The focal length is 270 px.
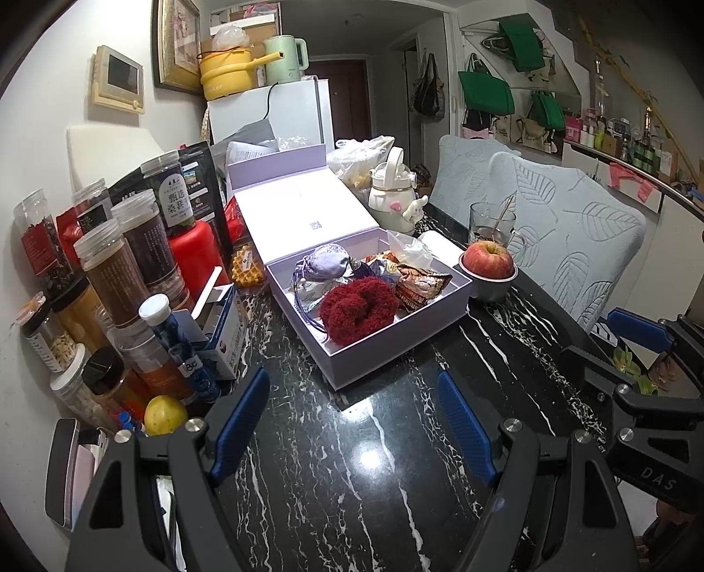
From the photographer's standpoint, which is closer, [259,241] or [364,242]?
[259,241]

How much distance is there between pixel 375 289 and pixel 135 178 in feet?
1.377

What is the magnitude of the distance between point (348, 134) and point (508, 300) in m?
3.871

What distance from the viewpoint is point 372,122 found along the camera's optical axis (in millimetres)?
3320

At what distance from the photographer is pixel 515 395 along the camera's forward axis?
258 millimetres

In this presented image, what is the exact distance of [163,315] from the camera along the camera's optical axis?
0.203 meters

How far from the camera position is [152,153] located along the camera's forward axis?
46.8 centimetres

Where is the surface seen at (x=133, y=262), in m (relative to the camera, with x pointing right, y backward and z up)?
(-0.231, -0.217, 0.037)

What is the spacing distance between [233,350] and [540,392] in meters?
0.389

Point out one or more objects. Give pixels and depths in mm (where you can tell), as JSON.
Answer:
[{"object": "clear plastic bag", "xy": [409, 249]}, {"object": "lilac pouch", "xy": [326, 263], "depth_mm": 369}, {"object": "bowl", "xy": [490, 287], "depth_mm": 355}, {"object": "blue-white carton", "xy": [224, 335], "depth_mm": 300}, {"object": "open lilac box", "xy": [398, 348], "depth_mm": 316}, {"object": "lemon", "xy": [164, 415], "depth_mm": 215}]

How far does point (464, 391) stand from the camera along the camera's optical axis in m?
0.090

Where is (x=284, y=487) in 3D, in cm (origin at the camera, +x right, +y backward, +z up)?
(-6.3, -20.3, -18.0)

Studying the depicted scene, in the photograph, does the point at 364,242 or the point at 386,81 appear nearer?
the point at 364,242

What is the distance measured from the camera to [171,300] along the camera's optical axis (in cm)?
28.3

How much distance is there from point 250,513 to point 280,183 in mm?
556

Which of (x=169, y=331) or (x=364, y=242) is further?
(x=364, y=242)

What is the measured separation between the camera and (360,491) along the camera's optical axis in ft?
0.655

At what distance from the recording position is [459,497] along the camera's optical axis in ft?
0.595
